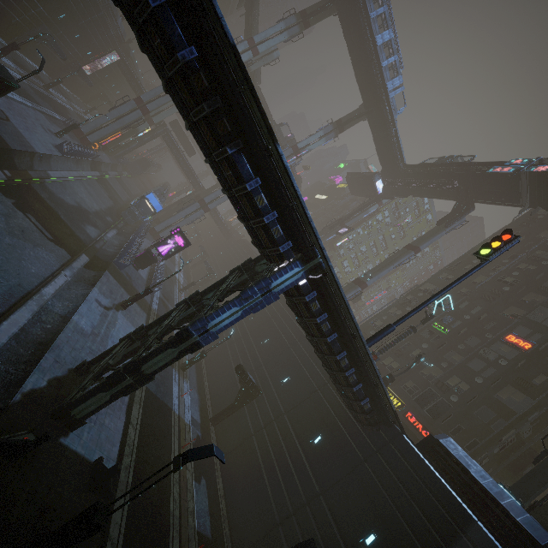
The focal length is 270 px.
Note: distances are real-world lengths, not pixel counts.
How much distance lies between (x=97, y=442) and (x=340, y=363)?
1153 centimetres

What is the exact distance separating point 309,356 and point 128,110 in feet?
130

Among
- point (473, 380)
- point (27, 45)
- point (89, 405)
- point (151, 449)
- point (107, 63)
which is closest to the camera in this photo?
point (89, 405)

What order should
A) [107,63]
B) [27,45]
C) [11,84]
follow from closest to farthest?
[11,84]
[27,45]
[107,63]

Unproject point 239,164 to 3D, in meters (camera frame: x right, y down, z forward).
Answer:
(-1.19, -3.74, 9.38)

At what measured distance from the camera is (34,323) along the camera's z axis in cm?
1343

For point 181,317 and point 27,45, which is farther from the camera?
point 27,45

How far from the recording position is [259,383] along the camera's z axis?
24.9 meters

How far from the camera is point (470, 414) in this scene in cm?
2544

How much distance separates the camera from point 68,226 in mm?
22812

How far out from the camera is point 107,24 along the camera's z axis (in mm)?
39375

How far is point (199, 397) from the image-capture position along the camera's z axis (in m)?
24.0

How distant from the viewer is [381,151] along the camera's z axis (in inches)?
1906

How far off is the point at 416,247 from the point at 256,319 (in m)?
24.0

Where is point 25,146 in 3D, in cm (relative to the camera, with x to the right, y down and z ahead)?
(-1936, -990, 2133)

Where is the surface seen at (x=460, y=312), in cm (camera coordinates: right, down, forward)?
(2228, 466, 3278)

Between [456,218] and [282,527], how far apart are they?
40.2 metres

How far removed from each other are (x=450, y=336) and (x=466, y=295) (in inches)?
339

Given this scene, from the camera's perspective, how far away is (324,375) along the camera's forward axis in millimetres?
22328

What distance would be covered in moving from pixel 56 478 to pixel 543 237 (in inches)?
2125

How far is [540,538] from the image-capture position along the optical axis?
11656mm

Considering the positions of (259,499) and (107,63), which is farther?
(107,63)

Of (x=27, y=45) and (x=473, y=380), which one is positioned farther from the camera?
(x=27, y=45)
